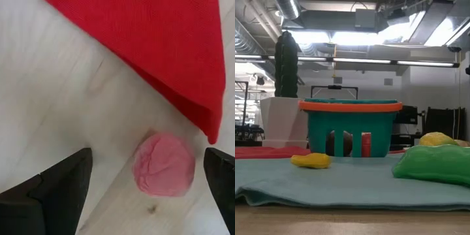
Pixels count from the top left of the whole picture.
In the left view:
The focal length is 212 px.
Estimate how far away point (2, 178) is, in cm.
10.5
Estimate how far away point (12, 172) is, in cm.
10.5
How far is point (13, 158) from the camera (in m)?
0.103
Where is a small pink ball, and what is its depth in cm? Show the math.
Location: (163, 164)
Endpoints: (161, 196), (166, 133)
Size in pixels = √((166 − 161)² + (196 − 133)²) = 63 px
Physical size ≈ 2.9 cm
Distance = focal length × physical size ÷ size in pixels = 212 × 2.9 ÷ 63 = 9.8 cm
